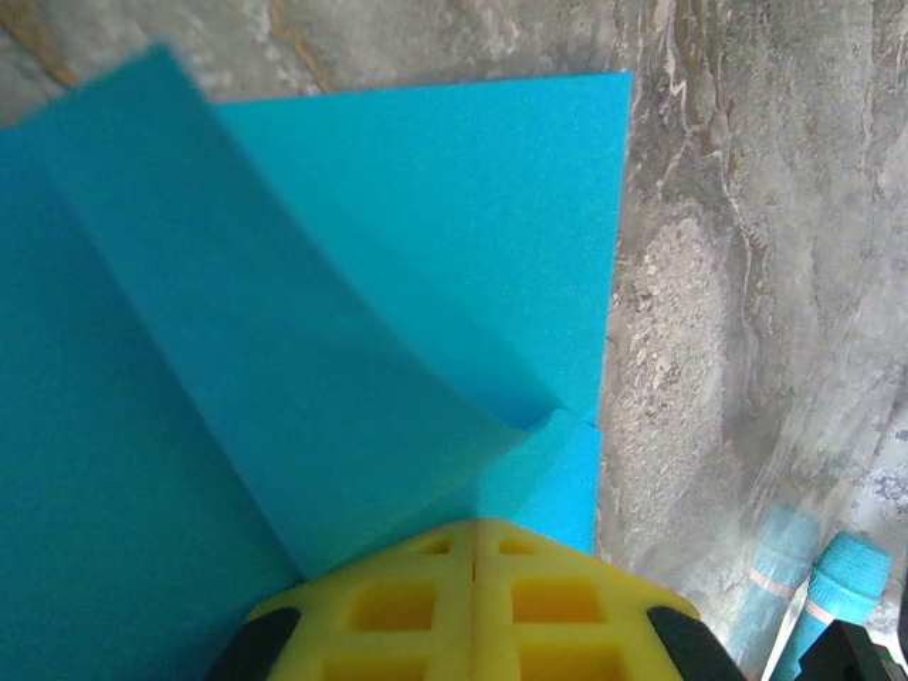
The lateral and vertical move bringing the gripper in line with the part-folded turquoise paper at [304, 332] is 18 millimeters to the left and 46 millimeters up.
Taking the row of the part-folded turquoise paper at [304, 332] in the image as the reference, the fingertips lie below it.
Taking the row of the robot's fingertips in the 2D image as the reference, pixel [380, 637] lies below it.
